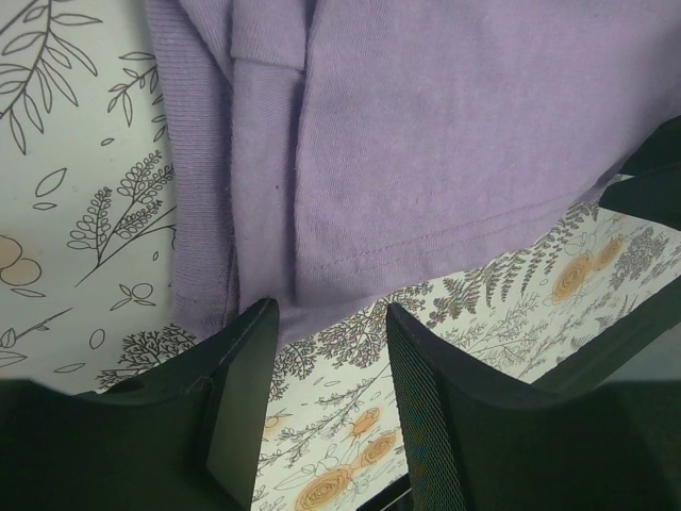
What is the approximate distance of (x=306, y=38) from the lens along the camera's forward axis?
0.096 m

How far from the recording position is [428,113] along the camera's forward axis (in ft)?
0.428

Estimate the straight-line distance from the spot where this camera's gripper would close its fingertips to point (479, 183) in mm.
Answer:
74

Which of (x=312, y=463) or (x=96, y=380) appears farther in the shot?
(x=312, y=463)

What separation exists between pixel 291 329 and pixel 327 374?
0.156 feet

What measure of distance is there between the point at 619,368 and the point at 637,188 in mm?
405

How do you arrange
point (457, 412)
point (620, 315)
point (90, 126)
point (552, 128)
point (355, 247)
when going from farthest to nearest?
point (620, 315) > point (552, 128) > point (355, 247) > point (90, 126) > point (457, 412)

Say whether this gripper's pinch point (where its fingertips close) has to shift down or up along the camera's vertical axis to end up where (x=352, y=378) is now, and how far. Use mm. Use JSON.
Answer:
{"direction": "down", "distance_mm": 41}

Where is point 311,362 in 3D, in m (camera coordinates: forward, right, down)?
(0.184, -0.009, 0.045)

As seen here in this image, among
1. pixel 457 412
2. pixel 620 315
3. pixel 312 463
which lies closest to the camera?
pixel 457 412

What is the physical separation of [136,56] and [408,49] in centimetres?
6.9

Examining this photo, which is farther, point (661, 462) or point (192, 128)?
point (192, 128)

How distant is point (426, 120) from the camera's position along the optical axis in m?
0.132

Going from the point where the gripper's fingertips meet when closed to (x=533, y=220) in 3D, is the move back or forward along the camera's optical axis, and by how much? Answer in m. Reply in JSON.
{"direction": "forward", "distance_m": 0.029}

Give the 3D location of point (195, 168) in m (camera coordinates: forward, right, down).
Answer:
(0.109, -0.036, -0.024)

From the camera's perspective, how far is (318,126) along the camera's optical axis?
11.2cm

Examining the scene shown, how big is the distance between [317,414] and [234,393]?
128mm

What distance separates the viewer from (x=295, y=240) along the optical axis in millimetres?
135

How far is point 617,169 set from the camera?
21.3cm

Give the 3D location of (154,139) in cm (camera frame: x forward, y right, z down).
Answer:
(10.6, -4.5, -3.0)

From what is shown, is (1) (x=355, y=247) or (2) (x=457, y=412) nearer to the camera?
(2) (x=457, y=412)

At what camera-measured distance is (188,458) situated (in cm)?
6.2

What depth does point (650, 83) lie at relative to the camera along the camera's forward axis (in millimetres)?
184

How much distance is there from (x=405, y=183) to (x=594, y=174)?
113 mm

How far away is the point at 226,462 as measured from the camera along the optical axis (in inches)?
3.28

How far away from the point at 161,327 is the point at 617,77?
20.2 centimetres

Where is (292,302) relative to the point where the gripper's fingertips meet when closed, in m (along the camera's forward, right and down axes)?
(0.001, -0.013, -0.002)
